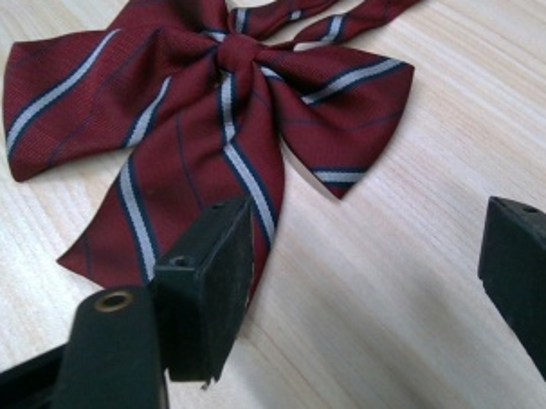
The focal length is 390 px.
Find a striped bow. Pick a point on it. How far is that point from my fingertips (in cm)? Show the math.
Where the fingertips would meet: pixel (360, 215), depth ≈ 11.2 cm
Striped bow: pixel (168, 85), depth ≈ 15.0 cm
Forward = object depth - fingertip depth = 15.0 - 11.2 = 3.8 cm
Right of the fingertips ≈ -7.1 cm
Down from the fingertips ≈ -4.8 cm
Distance = sqrt(forward^2 + right^2 + down^2) = sqrt(3.8^2 + (-7.1)^2 + (-4.8)^2) = 9.4 cm
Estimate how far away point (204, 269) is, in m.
0.066
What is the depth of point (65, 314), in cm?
12.5
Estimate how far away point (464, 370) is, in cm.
11.6
